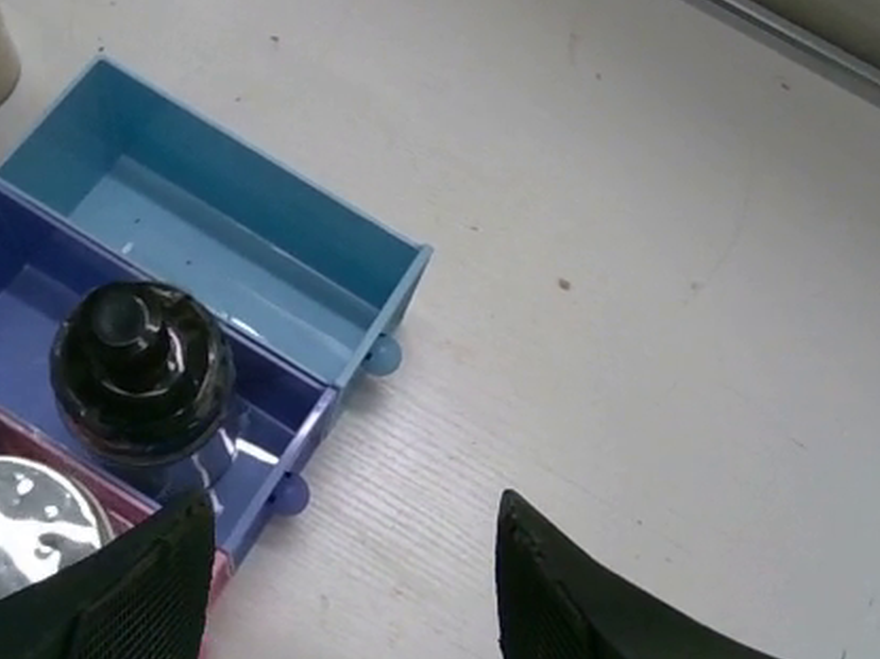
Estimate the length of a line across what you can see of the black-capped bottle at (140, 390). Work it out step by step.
Physical size: about 5.8 cm
Endpoints: (61, 410), (232, 369)
Size in pixels = sqrt((232 - 61)^2 + (410 - 369)^2) = 176 px
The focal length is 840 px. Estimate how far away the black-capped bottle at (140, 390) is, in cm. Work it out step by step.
Distance = focal length * physical size / size in pixels = 840 * 5.8 / 176 = 27.7 cm
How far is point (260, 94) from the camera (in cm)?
44.3
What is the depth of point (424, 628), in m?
0.375
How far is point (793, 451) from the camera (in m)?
0.427
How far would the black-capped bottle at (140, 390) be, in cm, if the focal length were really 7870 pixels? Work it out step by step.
Distance = focal length * physical size / size in pixels = 7870 * 5.8 / 176 = 259.4 cm
